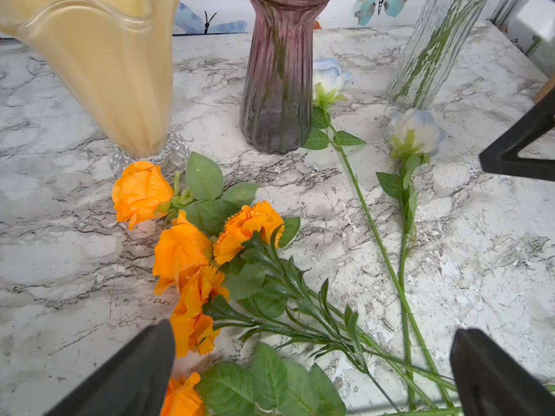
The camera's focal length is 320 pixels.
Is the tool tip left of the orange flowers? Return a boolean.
False
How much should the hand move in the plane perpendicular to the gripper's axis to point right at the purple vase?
Left 34 millimeters, then up 23 millimeters.
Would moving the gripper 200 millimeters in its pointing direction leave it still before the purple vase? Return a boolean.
True
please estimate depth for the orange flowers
Approximately 302 millimeters.
